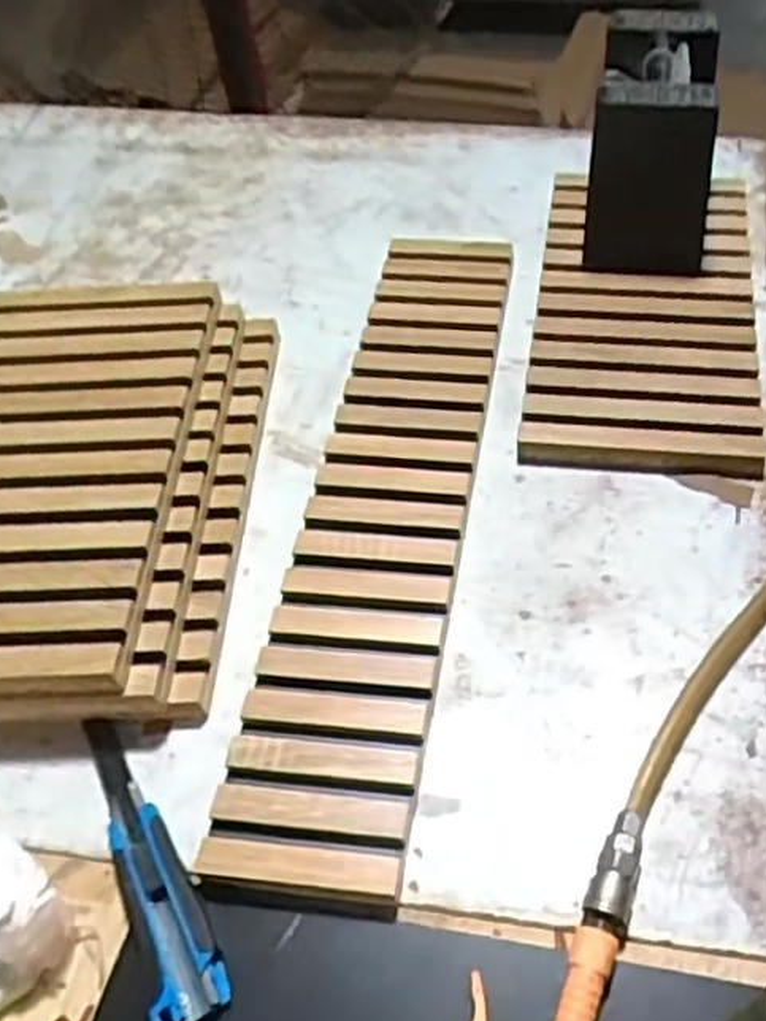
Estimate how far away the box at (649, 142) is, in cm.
81.0
